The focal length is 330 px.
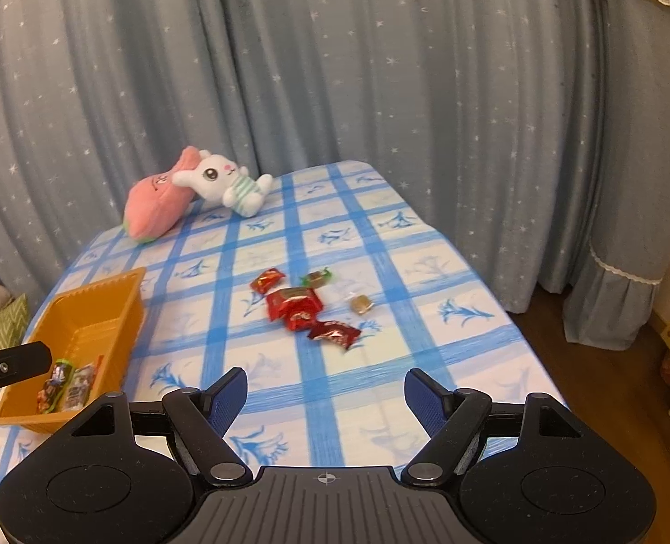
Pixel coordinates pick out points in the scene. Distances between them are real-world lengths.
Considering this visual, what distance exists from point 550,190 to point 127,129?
1336 mm

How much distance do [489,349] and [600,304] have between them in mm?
1084

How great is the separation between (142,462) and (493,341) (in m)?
0.347

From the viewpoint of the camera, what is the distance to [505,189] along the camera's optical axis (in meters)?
1.055

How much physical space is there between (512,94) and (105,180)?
1.256 metres

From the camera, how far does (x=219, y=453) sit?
59 mm

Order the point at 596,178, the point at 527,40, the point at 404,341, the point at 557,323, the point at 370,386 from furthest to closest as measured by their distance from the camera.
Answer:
the point at 557,323, the point at 596,178, the point at 527,40, the point at 404,341, the point at 370,386

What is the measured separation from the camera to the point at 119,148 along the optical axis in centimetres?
75.4

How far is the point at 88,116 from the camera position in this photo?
0.679 metres

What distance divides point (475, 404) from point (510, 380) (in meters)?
0.253

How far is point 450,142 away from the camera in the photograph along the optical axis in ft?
3.180

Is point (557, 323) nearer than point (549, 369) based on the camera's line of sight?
No

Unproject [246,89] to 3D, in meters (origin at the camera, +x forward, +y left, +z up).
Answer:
(0.761, 0.224, 0.478)

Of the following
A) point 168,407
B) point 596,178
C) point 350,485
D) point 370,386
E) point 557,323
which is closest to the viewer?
point 350,485

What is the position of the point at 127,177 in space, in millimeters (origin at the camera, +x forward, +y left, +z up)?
(812, 591, 281)

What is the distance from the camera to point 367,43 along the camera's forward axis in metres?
0.746

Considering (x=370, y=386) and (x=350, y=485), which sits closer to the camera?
(x=350, y=485)

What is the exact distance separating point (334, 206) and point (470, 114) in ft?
2.118

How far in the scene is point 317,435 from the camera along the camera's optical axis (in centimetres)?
27.7

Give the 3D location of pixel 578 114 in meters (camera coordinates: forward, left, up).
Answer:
(0.870, -0.864, 0.576)

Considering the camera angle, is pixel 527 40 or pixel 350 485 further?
pixel 527 40

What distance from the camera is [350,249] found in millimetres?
516

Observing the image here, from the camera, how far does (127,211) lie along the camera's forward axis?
62.5cm
